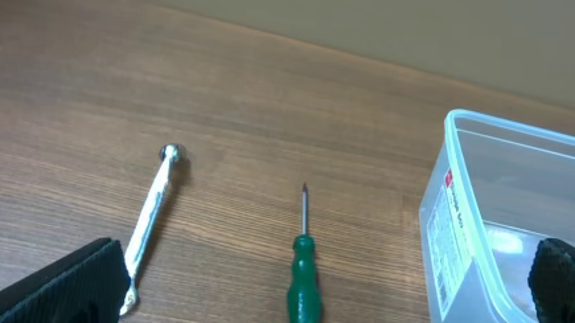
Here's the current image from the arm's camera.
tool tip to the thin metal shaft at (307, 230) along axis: 0.18 meters.
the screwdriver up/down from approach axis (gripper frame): 0.14 meters down.
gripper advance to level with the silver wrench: 0.21 meters.
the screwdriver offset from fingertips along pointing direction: 0.11 meters.
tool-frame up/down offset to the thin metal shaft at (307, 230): 0.15 meters down.
